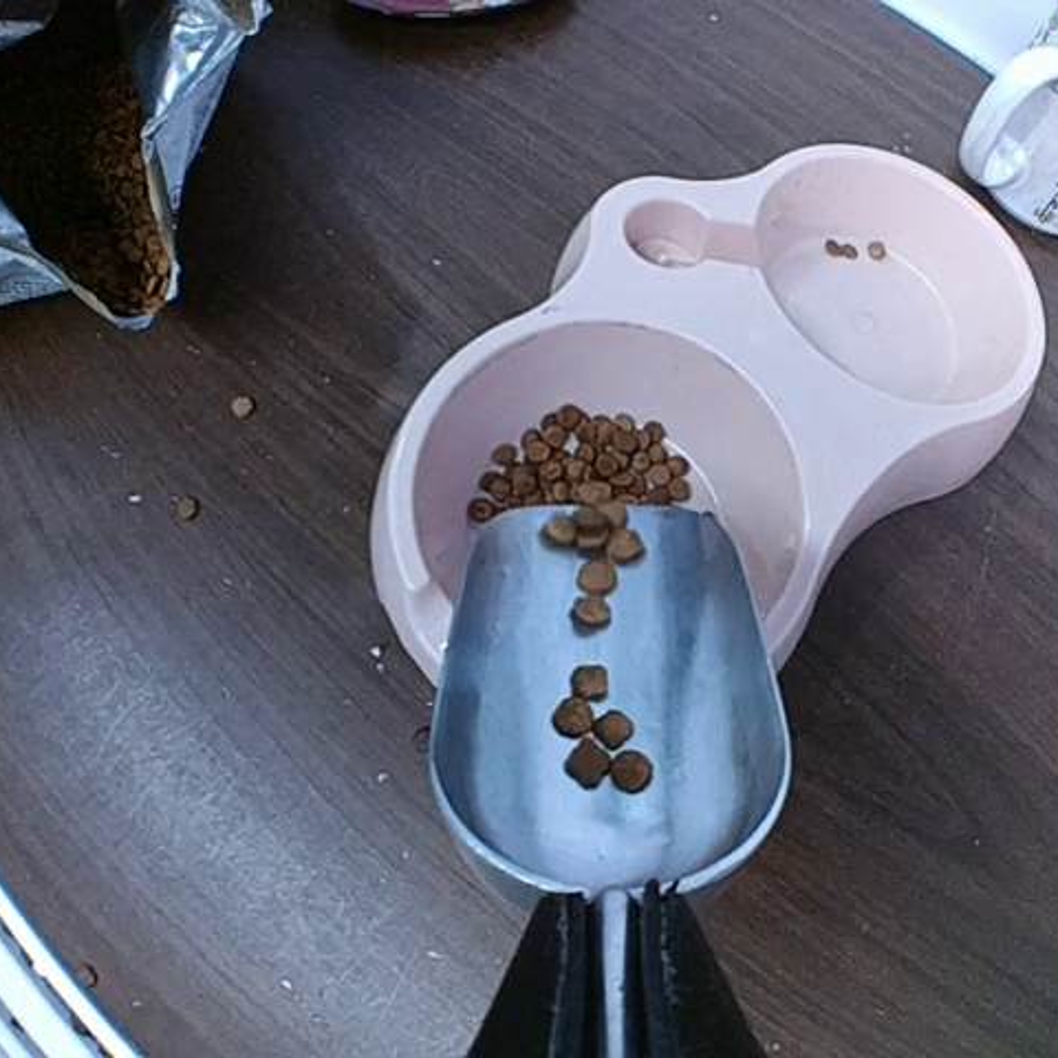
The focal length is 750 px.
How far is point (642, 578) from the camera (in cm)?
14.6
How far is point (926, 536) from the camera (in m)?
0.286
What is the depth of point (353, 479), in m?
0.273
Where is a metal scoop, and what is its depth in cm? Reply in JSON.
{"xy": [682, 649], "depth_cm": 13.4}
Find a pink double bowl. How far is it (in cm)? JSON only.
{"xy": [838, 386], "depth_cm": 24.4}
